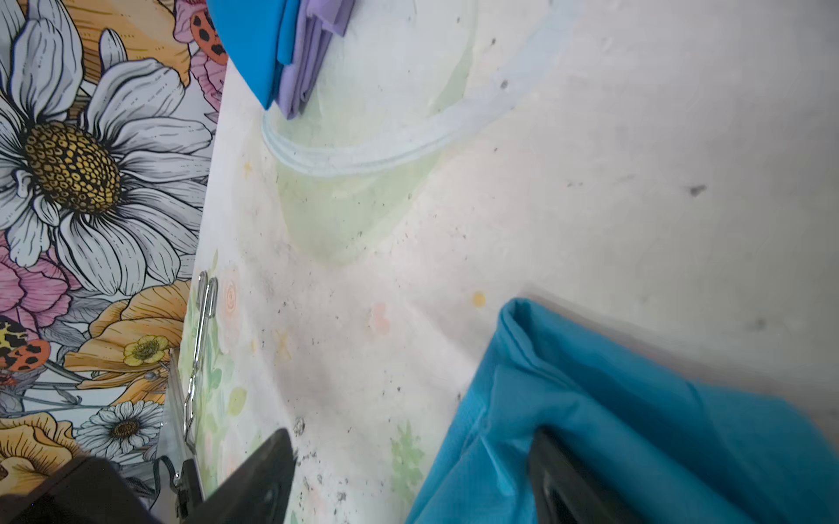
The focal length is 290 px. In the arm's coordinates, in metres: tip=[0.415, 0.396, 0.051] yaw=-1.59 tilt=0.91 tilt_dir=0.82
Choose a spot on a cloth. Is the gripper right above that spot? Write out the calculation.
Cloth: pixel (703, 453)
Spot straight below the gripper: (456, 420)
Offset right in the image ≈ 0.069 m
Offset up in the image ≈ 0.009 m (as if seen from straight overhead; perspective puts the point's pixel below the landing spot)
Image right, in the arm's axes = (cos(yaw), sin(yaw)) = (cos(-1.59), sin(-1.59)) = (-0.019, -1.000)
Image up, in the arm's axes = (-sin(yaw), cos(yaw)) = (1.000, -0.019)
Move = offset right × image right + offset up × image up = 0.069 × (-0.019, -1.000) + 0.009 × (1.000, -0.019) = (0.008, -0.069) m
Target = tip + move = (0.415, 0.396) + (0.008, -0.069) = (0.423, 0.327) m
Length of the move = √(0.008² + (-0.069)²) = 0.069 m
Lined up (within 0.02 m)? 0.069 ≥ 0.02, so no
